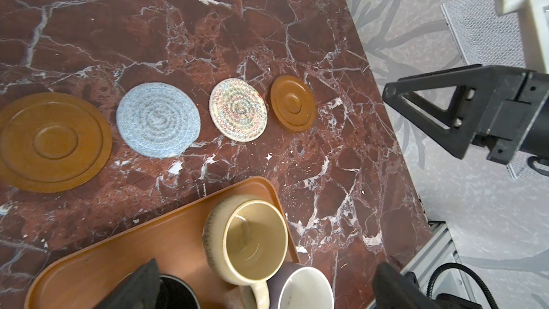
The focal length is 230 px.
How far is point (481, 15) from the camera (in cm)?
48.5
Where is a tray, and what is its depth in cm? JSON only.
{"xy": [80, 279], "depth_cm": 25.4}
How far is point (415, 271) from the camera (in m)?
0.54
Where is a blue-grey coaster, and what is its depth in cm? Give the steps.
Pixel: (158, 121)
Opposite edges: (130, 147), (184, 93)
Apparent size = sqrt((184 - 130)**2 + (147 - 93)**2) = 76 px
Physical size ~ 10.5 cm
Distance from the camera = focal length * physical size / apparent size = 230 * 10.5 / 76 = 31.8 cm
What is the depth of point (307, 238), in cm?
41.5
